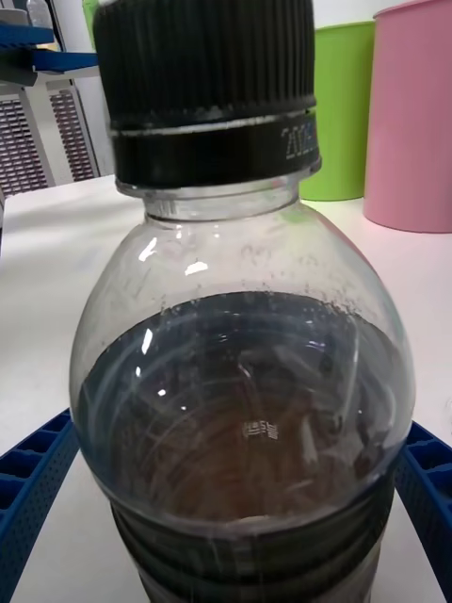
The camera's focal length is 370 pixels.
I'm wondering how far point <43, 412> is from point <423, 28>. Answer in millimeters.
About 458 millimeters
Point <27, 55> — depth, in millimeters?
About 459 millimeters
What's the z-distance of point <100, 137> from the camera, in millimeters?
About 2795 millimeters
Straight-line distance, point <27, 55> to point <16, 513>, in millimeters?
About 554 millimeters
